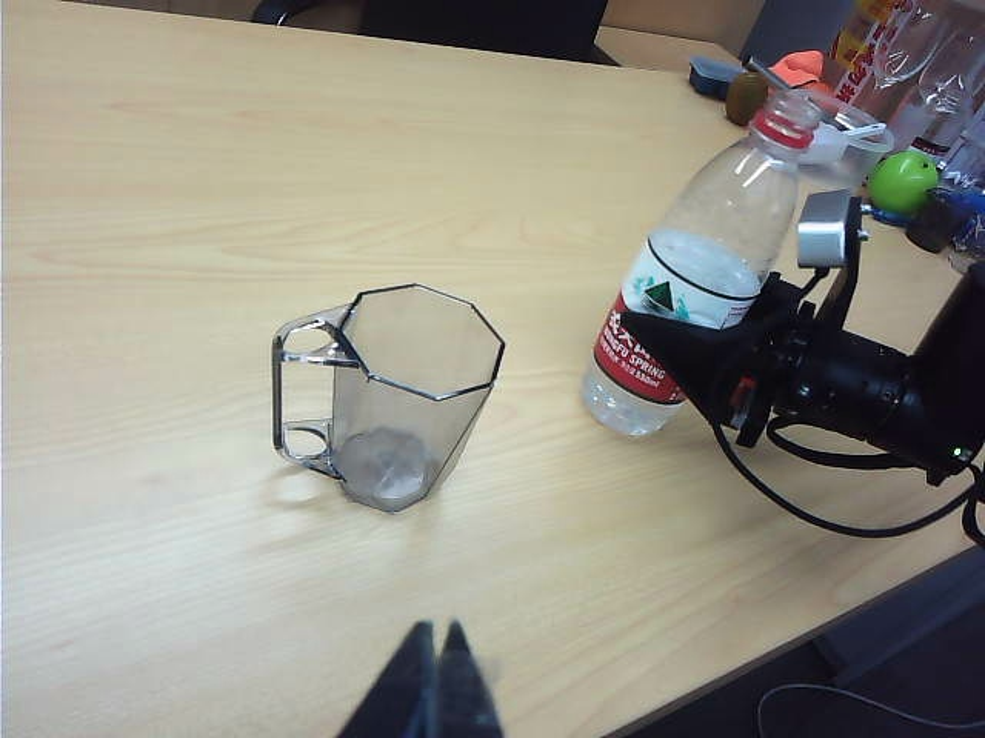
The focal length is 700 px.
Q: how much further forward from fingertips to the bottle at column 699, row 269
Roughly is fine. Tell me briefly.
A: About 30 centimeters, forward only.
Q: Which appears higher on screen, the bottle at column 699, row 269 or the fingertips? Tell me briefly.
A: The bottle at column 699, row 269 is higher in the shot.
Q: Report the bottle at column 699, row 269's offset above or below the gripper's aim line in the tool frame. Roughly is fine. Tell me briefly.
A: The gripper should go 6 centimeters down.
